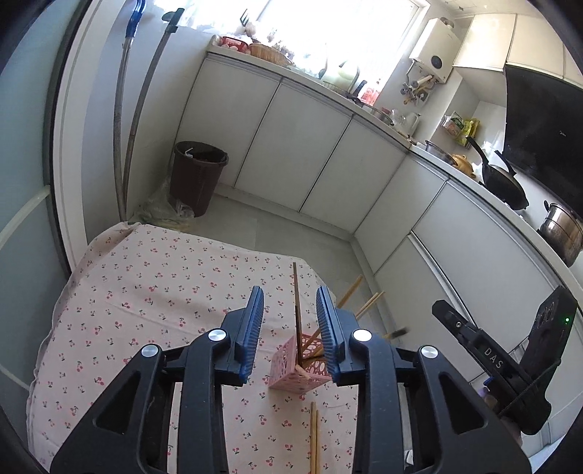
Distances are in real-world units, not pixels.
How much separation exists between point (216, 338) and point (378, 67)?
191.2cm

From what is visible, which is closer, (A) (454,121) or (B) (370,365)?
(B) (370,365)

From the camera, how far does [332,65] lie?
1.132 meters

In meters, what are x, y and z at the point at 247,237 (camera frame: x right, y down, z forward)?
(-0.208, -0.005, 1.065)

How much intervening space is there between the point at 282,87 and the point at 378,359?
1.108 meters

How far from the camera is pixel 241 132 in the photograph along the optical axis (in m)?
0.999

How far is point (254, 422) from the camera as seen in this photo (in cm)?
25.8

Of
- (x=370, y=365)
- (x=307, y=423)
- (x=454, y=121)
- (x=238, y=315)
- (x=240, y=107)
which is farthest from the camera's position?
(x=454, y=121)

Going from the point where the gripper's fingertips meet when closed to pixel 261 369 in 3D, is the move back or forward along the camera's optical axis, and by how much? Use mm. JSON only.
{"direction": "forward", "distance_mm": 213}

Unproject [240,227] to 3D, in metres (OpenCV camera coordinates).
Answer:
(-0.251, -0.054, 1.095)

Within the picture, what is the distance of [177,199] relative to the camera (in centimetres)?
87.2

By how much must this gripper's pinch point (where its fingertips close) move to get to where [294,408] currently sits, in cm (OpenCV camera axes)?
(0.6, 25.5, 17.3)

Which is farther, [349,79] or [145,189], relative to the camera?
[349,79]

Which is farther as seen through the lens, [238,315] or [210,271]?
[210,271]

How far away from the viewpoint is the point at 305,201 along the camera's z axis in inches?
50.07

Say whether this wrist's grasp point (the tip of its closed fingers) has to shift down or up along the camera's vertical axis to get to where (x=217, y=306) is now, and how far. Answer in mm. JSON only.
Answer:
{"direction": "down", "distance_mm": 94}

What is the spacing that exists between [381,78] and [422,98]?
1.232 ft

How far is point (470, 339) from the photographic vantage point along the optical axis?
124 mm

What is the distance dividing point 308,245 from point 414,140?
1.072m

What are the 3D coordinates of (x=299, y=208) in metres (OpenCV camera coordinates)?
(0.048, -0.171, 1.300)

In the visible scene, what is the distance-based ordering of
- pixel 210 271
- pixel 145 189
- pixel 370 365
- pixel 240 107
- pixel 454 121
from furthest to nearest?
1. pixel 454 121
2. pixel 240 107
3. pixel 145 189
4. pixel 210 271
5. pixel 370 365

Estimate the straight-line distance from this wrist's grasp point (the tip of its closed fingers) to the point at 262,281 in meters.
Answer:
0.387

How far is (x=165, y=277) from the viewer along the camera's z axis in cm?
39.1

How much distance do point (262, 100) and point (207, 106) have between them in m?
0.271

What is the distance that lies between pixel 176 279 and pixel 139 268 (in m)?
0.084

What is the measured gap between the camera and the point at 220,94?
869 millimetres

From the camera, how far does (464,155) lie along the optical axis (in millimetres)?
1092
